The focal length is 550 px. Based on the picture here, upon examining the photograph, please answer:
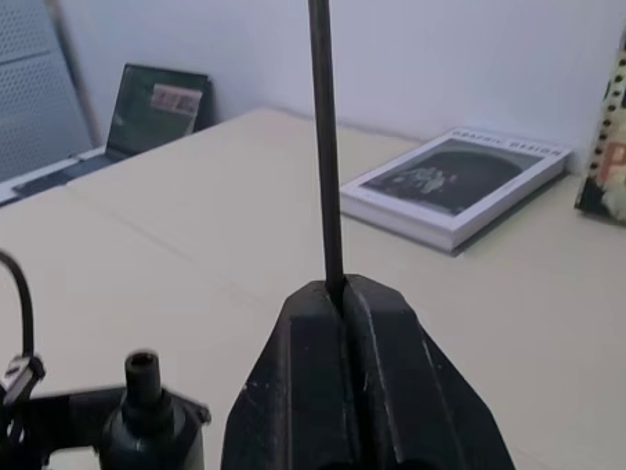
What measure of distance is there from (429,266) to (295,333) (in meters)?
0.436

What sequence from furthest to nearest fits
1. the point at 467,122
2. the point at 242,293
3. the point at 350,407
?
the point at 467,122 > the point at 242,293 > the point at 350,407

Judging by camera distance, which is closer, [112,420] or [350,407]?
[350,407]

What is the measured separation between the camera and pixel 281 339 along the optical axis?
0.246ft

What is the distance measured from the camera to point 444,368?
69 mm

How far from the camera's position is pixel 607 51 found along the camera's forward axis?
0.561 metres

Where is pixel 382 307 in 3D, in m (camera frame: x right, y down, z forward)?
(0.010, 0.011, 0.079)

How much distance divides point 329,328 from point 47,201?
767mm

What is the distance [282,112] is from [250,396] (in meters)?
0.923

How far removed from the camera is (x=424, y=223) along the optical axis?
52.2cm

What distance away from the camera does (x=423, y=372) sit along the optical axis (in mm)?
68

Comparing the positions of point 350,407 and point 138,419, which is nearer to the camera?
point 350,407

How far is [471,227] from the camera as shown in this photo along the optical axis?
20.33 inches

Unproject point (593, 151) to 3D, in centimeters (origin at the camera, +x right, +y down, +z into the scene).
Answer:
(26.7, -7.9, 53.8)

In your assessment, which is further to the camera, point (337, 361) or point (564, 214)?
point (564, 214)

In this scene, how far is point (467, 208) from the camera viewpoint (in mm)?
530

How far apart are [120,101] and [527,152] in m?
1.028

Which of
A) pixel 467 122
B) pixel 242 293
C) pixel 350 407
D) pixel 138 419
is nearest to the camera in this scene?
pixel 350 407

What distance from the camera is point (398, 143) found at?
2.518ft

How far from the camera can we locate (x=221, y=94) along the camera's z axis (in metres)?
1.085

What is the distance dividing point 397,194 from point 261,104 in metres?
0.504

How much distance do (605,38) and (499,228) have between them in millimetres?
217

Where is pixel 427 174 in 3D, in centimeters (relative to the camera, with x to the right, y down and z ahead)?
(12.4, -6.4, 60.2)
